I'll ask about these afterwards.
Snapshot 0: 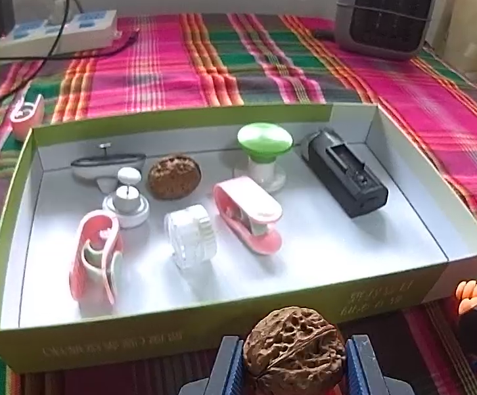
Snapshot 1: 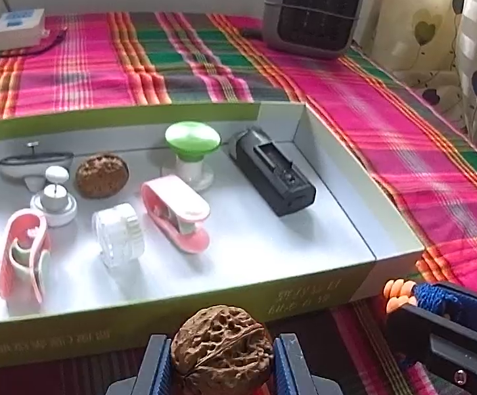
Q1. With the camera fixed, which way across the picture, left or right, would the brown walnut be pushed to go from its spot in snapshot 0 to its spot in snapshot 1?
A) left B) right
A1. A)

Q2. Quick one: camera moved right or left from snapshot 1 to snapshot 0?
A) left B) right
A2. A)

